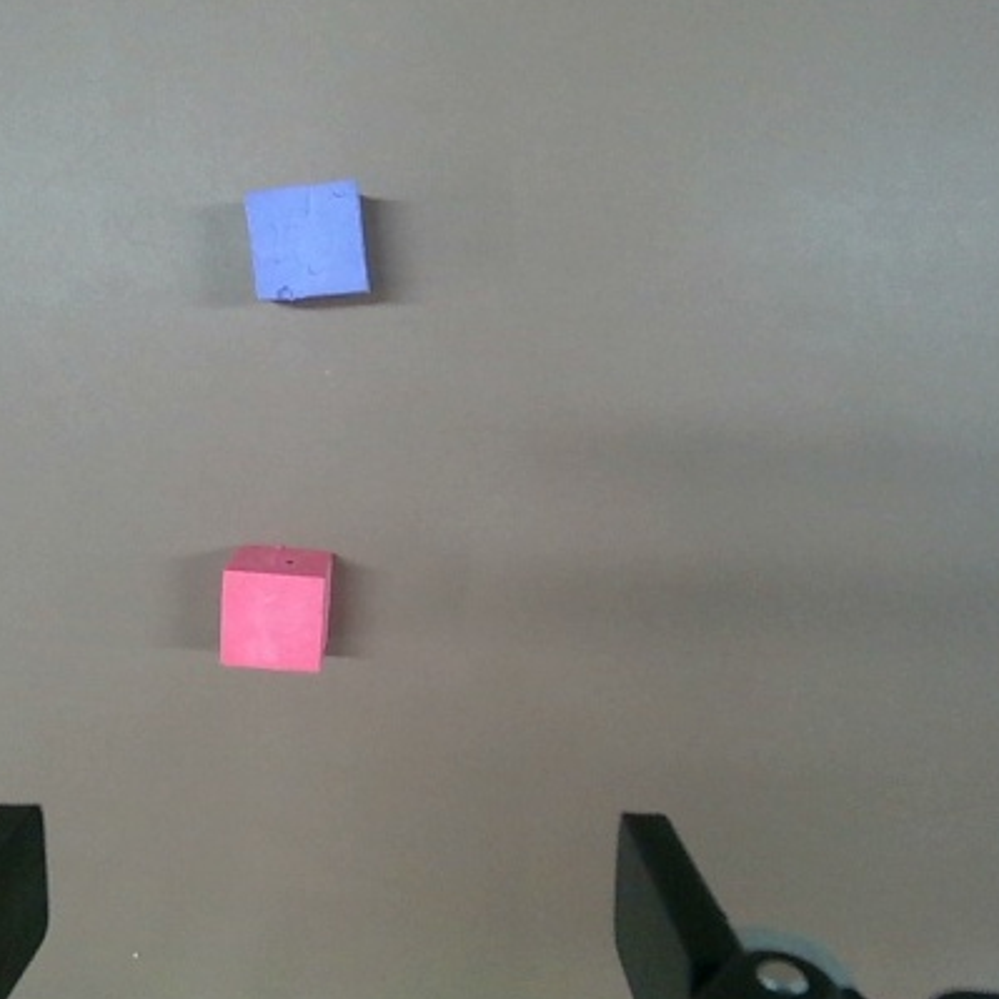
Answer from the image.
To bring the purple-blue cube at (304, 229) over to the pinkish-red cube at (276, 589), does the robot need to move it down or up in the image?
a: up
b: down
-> b
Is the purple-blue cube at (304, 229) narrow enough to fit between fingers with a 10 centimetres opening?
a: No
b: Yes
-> b
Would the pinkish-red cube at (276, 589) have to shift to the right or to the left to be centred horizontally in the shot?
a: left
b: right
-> b
